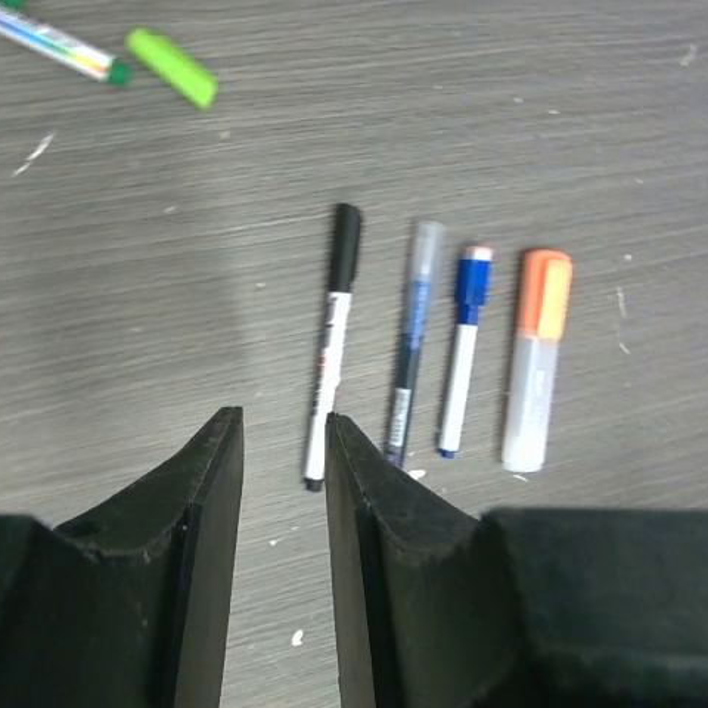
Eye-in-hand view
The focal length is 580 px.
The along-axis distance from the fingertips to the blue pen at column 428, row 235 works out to fifteen centimetres.
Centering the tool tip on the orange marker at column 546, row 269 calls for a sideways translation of thirteen centimetres right.
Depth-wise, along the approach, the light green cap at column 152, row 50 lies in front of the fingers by seventeen centimetres.
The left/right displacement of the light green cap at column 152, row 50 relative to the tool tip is six centimetres left.
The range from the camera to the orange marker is twenty-nine centimetres.
